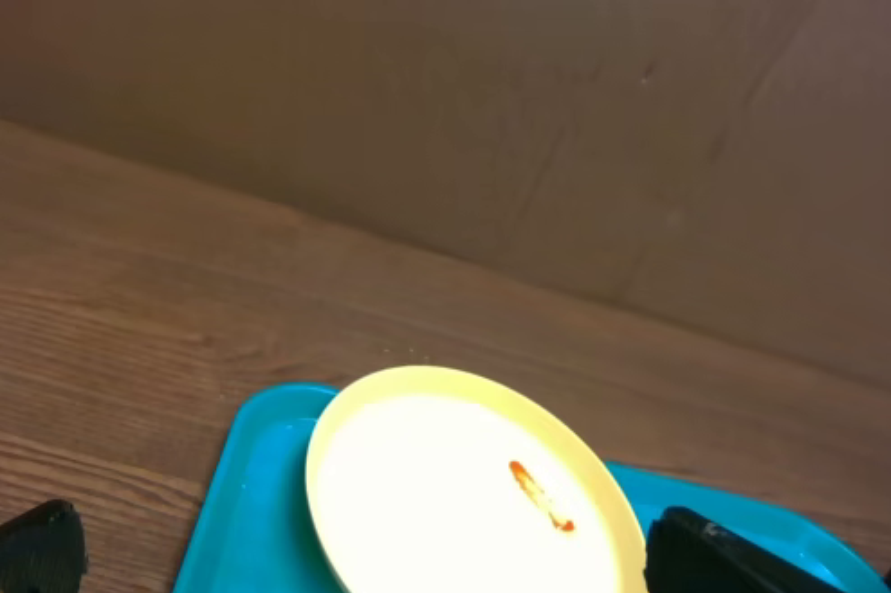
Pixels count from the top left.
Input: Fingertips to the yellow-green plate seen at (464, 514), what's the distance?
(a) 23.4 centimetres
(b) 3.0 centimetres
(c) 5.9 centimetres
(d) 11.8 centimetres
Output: (a) 23.4 centimetres
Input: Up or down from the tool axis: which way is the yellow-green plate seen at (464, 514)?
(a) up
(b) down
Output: (b) down
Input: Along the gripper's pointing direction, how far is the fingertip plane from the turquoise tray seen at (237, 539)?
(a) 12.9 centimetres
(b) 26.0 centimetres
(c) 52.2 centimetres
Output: (a) 12.9 centimetres
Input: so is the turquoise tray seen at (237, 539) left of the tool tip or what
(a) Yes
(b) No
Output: (a) Yes
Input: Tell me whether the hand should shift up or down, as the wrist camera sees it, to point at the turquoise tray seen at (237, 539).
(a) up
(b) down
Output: (b) down
